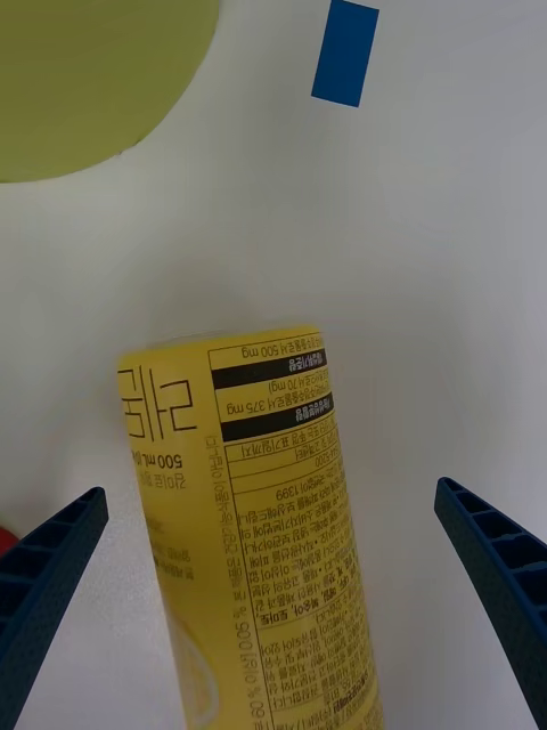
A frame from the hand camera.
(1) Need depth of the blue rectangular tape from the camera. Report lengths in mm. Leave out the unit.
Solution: 172
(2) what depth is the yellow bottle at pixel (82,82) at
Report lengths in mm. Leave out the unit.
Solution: 120
